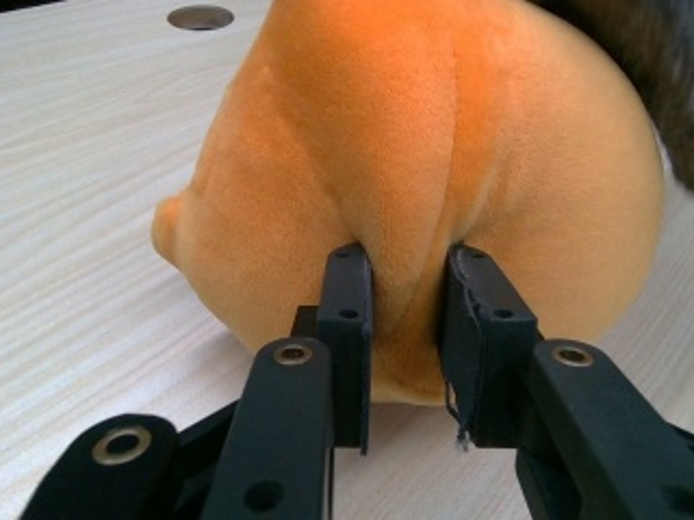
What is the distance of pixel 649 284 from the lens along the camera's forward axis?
0.209m

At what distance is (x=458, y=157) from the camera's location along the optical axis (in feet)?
0.321

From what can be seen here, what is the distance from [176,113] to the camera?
0.903ft

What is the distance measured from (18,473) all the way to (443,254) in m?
0.141

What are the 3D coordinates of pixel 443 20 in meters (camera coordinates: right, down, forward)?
(0.022, -0.055, 0.106)

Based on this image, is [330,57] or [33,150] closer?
[330,57]

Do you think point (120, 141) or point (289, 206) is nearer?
point (289, 206)

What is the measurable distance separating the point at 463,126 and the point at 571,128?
28 millimetres

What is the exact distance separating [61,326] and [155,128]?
0.131 m

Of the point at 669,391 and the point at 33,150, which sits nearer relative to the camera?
the point at 669,391

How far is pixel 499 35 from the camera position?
96 mm

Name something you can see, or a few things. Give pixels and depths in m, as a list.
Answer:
- orange plush toy (417, 185): 0.090 m

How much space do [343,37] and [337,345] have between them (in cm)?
5.5

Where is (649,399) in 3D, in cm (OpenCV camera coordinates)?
(11.2, 5.2, 16.9)

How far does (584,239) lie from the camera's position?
99 mm

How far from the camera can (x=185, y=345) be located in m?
0.173

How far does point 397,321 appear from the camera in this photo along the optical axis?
9.8 centimetres

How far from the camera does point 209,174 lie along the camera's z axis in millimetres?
112
